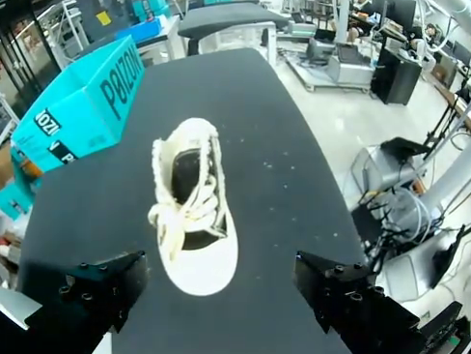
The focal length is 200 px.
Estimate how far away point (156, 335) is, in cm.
20.3
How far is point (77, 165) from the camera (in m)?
0.399
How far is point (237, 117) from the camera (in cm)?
39.5
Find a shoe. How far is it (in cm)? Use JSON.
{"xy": [195, 209], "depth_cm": 20.6}
